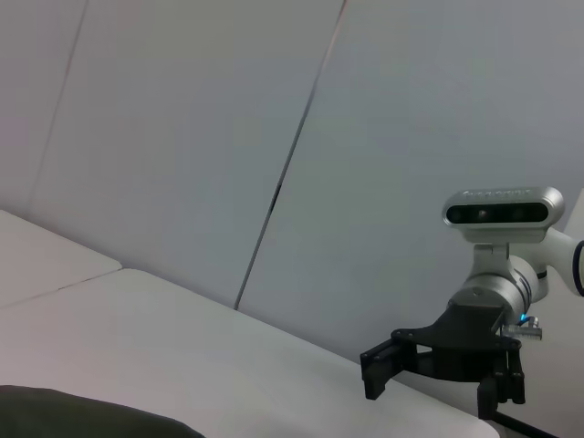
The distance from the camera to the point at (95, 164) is 35 in.
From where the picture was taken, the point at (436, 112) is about 30 in away.
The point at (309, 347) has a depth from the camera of 32 in.
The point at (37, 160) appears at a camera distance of 36 in.
